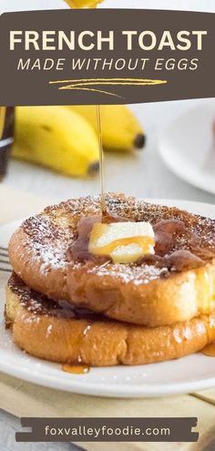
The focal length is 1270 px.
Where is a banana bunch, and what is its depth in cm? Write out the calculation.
Position in the image: (73, 136)
Edges: (15, 139), (143, 132)
Apparent span = √((143 − 15)² + (139 − 132)²) = 128 px
Real span ≈ 14.5 cm
Depth = focal length × real span ÷ apparent span = 1270 × 14.5 ÷ 128 = 143.9 cm
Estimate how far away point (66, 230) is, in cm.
107.3
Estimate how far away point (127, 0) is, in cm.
110.1
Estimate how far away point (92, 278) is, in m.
0.970
